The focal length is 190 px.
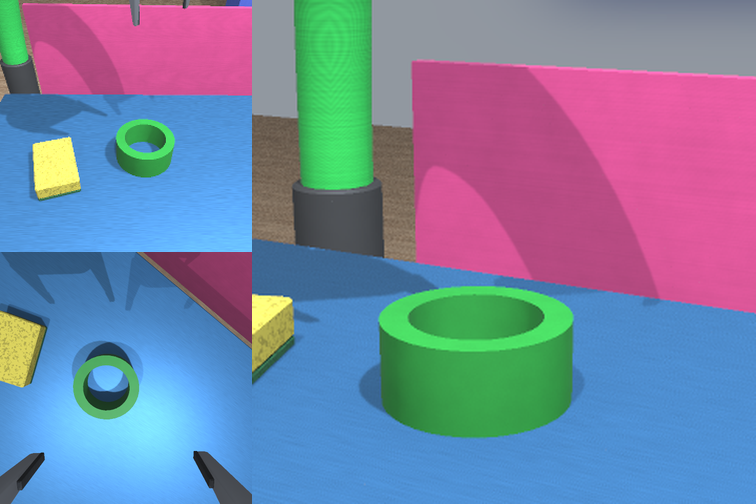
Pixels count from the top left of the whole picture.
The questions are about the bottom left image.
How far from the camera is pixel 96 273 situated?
0.33 metres

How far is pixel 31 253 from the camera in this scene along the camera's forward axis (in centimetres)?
32.3

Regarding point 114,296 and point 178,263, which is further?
point 178,263

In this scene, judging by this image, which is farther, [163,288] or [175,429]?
[175,429]

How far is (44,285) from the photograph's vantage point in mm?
332

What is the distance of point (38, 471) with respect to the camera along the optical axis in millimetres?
393

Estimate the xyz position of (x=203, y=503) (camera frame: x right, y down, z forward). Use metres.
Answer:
(0.173, 0.277, 0.422)

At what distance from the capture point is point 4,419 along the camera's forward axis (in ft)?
1.22

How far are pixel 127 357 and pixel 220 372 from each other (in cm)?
18.4

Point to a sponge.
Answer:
[13, 349]

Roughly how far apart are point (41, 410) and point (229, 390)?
1.203ft

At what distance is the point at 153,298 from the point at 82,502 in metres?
0.43

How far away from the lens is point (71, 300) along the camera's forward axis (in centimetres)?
33.8

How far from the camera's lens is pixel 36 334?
315 mm

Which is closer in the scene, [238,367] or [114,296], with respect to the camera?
[114,296]

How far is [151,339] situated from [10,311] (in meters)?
0.25

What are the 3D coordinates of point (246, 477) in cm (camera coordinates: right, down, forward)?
(26.4, 21.7, 41.4)

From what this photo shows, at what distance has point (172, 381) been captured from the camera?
0.37 meters
